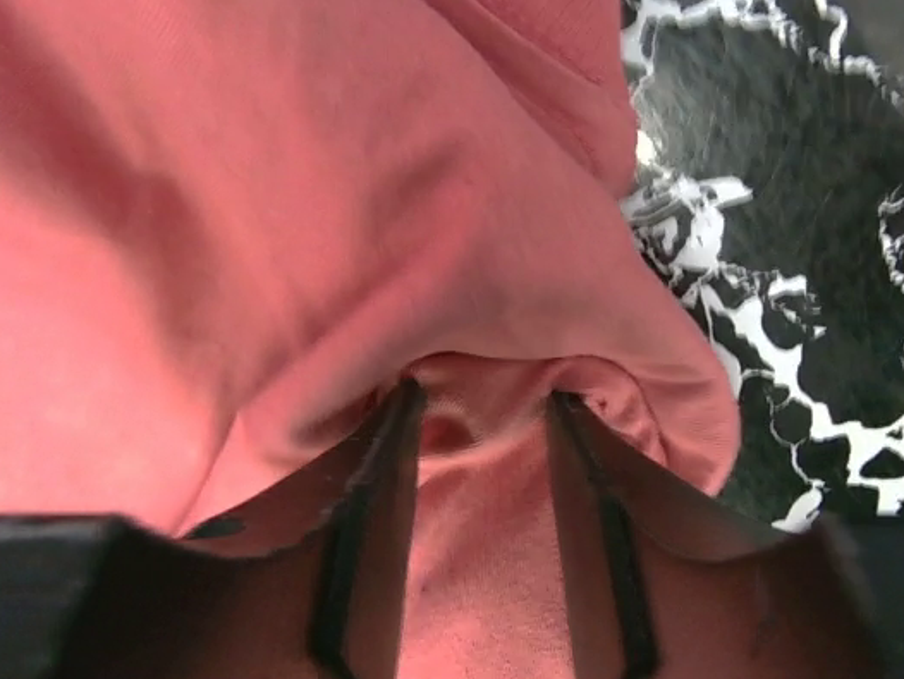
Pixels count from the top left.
**How far from the tips of my gripper is the cloth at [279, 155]?
A: 4.7 centimetres
B: 2.3 centimetres
C: 3.3 centimetres
D: 6.7 centimetres**
D

